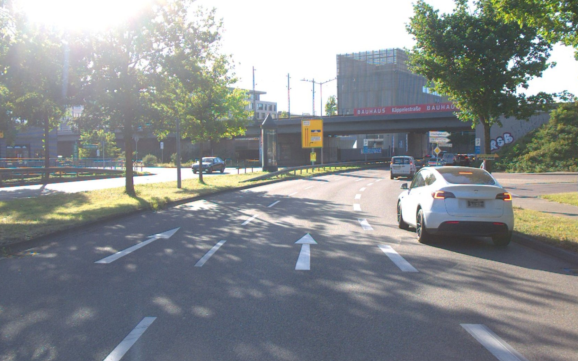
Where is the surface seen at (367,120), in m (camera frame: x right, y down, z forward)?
(10.91, -7.90, 77.36)

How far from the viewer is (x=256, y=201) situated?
23100mm

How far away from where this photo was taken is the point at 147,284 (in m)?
7.51

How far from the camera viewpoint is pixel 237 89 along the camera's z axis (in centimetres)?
3424

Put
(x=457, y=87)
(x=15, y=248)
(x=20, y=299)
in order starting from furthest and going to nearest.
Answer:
(x=457, y=87) → (x=15, y=248) → (x=20, y=299)

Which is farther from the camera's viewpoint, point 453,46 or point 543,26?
point 453,46

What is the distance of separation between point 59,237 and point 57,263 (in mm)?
2680

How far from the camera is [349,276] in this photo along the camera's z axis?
8266 mm

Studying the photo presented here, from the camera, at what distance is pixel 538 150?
55823 mm

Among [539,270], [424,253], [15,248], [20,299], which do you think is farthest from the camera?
[424,253]

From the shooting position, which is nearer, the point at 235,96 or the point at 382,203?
the point at 382,203

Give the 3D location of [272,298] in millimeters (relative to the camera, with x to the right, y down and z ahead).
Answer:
(-198, 1366, 6789)

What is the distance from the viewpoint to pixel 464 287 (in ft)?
24.9

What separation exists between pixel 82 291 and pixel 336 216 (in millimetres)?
11868

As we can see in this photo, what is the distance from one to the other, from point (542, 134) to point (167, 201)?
4990 centimetres

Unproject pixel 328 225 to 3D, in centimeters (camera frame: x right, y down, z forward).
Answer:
(109, 118, 1529)

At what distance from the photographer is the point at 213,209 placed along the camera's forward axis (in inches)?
765

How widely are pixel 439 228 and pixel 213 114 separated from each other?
909 inches

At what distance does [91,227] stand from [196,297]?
7067mm

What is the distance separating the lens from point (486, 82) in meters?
18.9

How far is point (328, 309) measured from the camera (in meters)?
6.39

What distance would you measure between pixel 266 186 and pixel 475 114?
56.5 feet

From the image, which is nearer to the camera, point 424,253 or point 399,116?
point 424,253
